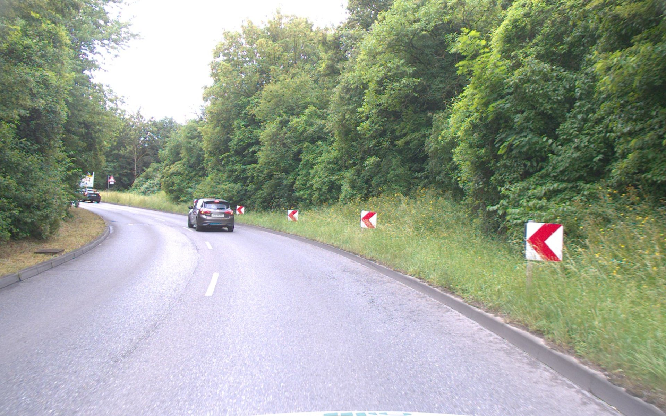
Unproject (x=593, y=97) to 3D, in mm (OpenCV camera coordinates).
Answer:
(5327, -2137, 11713)

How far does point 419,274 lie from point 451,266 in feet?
5.19

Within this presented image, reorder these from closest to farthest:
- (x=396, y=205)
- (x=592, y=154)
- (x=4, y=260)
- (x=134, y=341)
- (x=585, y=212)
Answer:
1. (x=134, y=341)
2. (x=585, y=212)
3. (x=592, y=154)
4. (x=4, y=260)
5. (x=396, y=205)

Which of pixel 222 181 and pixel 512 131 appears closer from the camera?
pixel 512 131

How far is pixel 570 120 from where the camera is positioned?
39.8 ft

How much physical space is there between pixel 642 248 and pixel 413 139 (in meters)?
14.8

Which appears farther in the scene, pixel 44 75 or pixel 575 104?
pixel 44 75

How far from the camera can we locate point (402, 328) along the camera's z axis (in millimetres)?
7047

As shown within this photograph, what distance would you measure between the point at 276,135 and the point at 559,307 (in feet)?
97.6

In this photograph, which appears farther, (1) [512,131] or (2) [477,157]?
(2) [477,157]

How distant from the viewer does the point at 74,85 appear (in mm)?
18484

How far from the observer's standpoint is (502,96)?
1369cm

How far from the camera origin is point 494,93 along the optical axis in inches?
535

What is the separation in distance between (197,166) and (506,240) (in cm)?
4484

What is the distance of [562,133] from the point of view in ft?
39.0

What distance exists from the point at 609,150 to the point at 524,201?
1.90m

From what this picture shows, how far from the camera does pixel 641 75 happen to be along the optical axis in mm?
9135

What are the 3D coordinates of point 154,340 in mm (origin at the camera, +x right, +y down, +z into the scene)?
(-2102, 1480, 6394)

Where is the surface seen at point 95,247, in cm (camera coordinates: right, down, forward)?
(-750, 125, 1730)

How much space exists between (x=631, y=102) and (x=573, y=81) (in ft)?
3.76

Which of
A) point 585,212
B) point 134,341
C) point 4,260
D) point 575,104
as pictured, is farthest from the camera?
point 4,260

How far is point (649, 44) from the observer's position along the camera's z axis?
8.30m

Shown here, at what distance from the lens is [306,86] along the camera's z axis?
3544 centimetres
